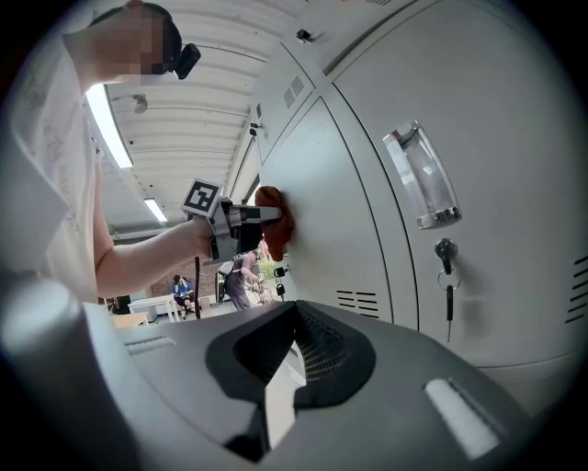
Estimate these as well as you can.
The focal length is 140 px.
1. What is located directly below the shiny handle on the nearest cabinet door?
A lock with a key in it
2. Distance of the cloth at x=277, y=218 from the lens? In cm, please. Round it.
28
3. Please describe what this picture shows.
A person wearing a head-mounted device uses a hand-held gripper to press a cloth against a row of metal cabinets, with other people visible in the background of the room.
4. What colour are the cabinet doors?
The cabinet doors are light grey.
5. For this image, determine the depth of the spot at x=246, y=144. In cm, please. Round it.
180
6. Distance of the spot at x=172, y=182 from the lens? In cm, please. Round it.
223
